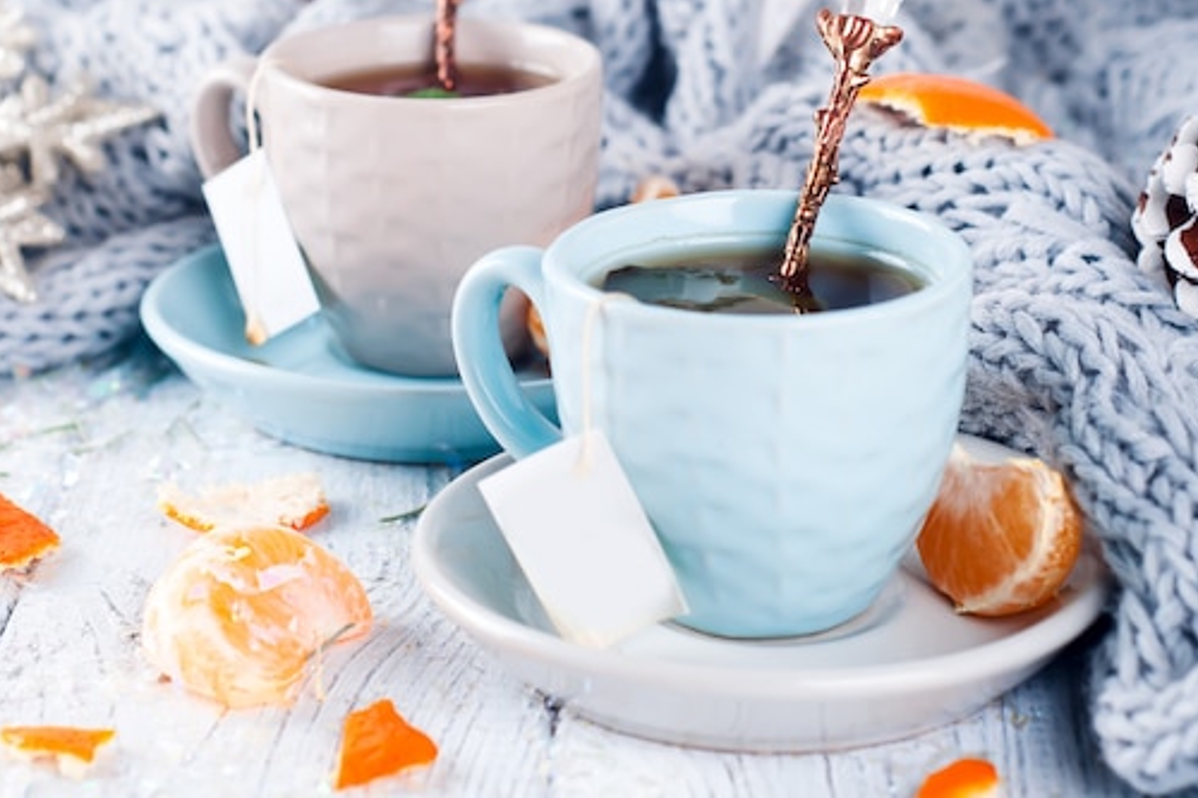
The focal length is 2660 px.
Prompt: teleop here, will the blue ceramic mug near (746,401) fit between the pads at 200 mm open? (Y/N)
Response: Y

Prompt: The white saucer near (748,676) length?
Response: about 132 mm

Prompt: Verify: width of the white ceramic mug near (413,171) > 200 mm? (Y/N)
Response: N

